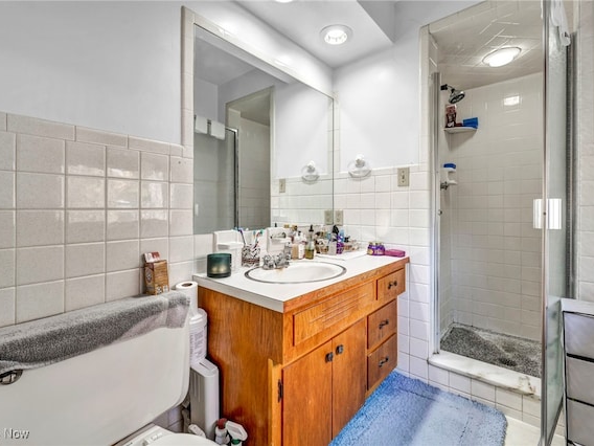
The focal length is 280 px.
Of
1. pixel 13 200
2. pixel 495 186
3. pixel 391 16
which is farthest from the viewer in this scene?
pixel 495 186

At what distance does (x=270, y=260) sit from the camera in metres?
1.42

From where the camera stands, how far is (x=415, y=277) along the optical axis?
5.55 ft

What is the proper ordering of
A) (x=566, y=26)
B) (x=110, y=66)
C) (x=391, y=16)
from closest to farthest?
(x=110, y=66), (x=566, y=26), (x=391, y=16)

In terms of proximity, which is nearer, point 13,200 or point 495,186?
point 13,200

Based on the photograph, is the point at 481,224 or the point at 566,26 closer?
the point at 566,26

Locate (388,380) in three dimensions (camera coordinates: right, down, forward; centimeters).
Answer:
(57, 98, 172)

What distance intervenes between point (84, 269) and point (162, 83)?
775 mm

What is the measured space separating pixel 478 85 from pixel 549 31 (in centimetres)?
151

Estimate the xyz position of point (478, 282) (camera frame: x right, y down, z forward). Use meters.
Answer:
(1.58, 0.51, 2.38)

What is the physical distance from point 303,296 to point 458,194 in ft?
7.06

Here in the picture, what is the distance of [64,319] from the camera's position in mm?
837

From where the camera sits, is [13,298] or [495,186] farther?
[495,186]

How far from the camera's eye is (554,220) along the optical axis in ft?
3.50

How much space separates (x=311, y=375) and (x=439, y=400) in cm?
96

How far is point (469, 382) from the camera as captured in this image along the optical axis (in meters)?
1.52

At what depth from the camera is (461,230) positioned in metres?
2.47

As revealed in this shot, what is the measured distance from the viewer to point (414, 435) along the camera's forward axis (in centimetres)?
130

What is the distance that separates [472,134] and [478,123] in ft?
0.33

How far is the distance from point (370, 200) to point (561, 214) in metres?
0.95

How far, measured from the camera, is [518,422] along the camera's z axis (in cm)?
136

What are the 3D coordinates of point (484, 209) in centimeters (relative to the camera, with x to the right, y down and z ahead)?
(162, -11, 236)

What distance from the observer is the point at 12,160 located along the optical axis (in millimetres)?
839
